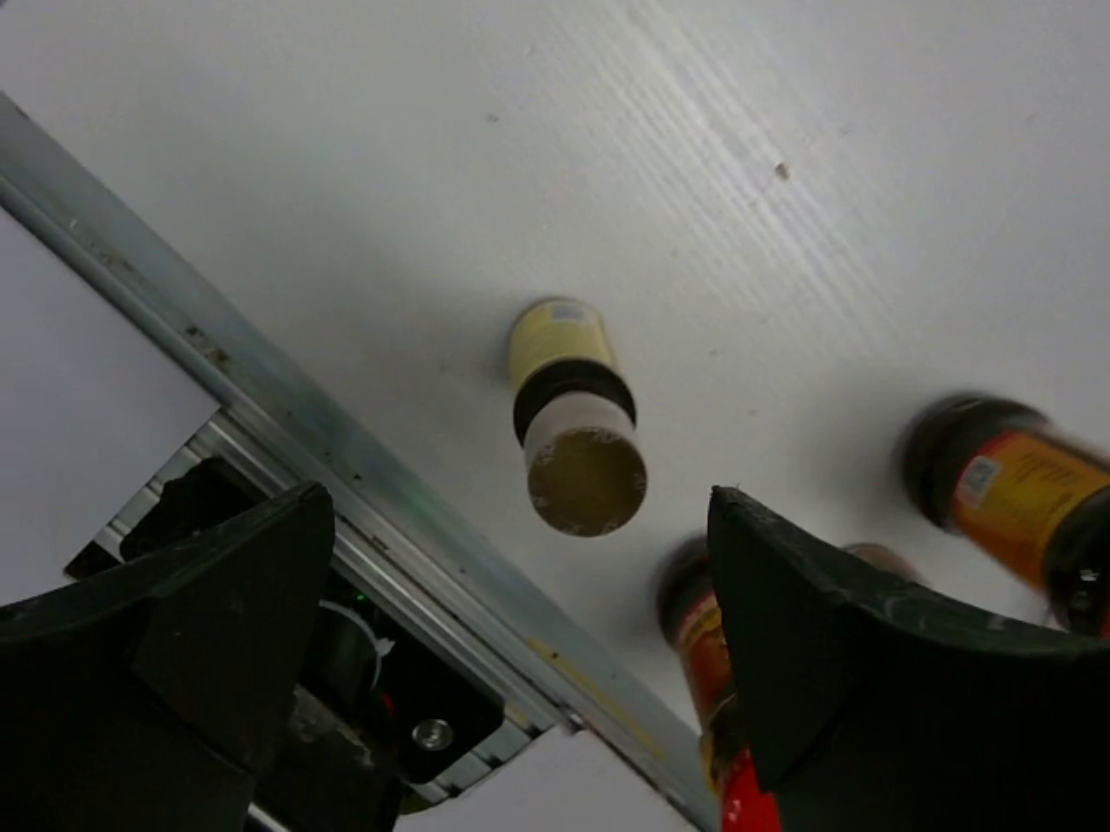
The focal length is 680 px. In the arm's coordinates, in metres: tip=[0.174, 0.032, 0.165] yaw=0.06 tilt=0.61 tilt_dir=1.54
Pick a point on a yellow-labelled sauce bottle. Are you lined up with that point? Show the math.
Yellow-labelled sauce bottle: at (1008, 484)
Spot straight below the gripper: (516, 485)
Error right in the picture ≈ 0.182 m
Error up in the picture ≈ -0.035 m
Picture right, in the arm's axes = (cos(yaw), sin(yaw)) = (cos(0.06), sin(0.06)) = (0.998, 0.060)
Picture up, in the arm's axes = (-sin(yaw), cos(yaw)) = (-0.060, 0.998)
Move = error right * picture right + error up * picture up = 0.182 * (0.998, 0.060) + (-0.035) * (-0.060, 0.998) = (0.184, -0.024) m
Goal = tip + move = (0.174, 0.032) + (0.184, -0.024) = (0.358, 0.008) m
Length of the move = sqrt(0.184^2 + (-0.024)^2) = 0.186 m
Lined up (within 0.02 m)? 0.186 >= 0.02, so no
